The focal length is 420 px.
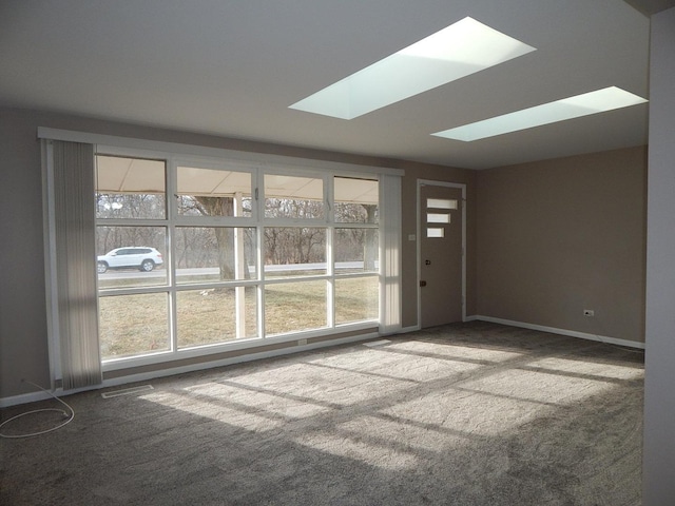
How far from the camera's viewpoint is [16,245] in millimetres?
3502

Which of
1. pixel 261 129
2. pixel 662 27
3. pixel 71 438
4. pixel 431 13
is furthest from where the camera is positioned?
pixel 261 129

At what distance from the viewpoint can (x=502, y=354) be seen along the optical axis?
490 centimetres

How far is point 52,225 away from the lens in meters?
3.63

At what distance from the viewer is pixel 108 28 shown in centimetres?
217

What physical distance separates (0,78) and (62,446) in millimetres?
2535

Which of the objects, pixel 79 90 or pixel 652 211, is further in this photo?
pixel 79 90

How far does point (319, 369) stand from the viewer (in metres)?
4.40

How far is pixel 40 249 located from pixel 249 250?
1988 mm

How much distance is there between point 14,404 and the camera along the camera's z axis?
351 cm

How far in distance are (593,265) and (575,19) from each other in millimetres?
4303

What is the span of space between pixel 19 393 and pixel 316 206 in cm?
353

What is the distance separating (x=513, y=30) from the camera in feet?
7.29

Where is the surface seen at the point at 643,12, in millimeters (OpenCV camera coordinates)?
(1130, -889, 1536)

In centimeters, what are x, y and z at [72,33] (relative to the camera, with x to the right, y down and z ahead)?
(-141, -117, 221)

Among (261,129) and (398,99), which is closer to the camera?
(398,99)

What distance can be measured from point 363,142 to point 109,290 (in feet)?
10.2

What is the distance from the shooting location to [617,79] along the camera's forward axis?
292 cm

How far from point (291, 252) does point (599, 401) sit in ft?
11.4

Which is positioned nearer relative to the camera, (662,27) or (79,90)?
(662,27)

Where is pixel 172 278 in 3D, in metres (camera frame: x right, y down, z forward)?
(-1.70, 0.27, 4.30)

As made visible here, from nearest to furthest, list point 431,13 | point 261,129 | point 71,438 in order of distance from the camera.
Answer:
1. point 431,13
2. point 71,438
3. point 261,129

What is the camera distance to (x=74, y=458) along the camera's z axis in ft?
8.80
